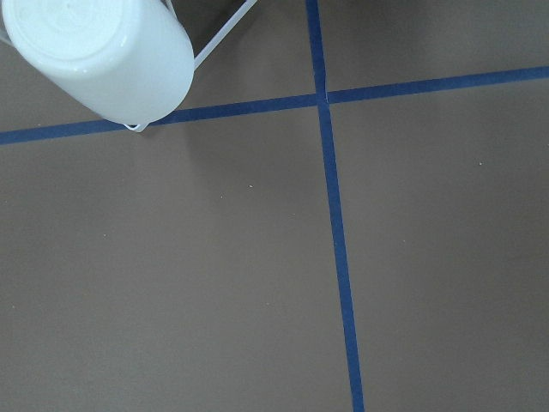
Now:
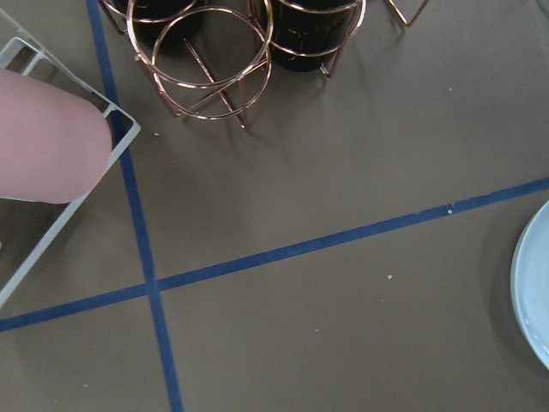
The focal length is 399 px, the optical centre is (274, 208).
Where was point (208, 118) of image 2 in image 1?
out of view
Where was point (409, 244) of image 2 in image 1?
out of view
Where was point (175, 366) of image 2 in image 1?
[337, 179]
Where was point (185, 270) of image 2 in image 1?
[357, 86]
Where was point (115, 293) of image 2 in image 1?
[285, 99]
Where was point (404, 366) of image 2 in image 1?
out of view
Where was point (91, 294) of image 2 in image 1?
[261, 98]
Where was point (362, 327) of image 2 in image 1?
[524, 167]
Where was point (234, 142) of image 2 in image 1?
out of view
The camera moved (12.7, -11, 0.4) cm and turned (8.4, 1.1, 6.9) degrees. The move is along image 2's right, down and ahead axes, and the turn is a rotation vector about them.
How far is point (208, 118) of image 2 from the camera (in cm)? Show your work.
Match in image 1: out of view, so can't triangulate
Estimated depth ~ 34.5 cm
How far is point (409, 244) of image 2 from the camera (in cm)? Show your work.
Match in image 1: out of view, so can't triangulate
Estimated depth ~ 34.6 cm
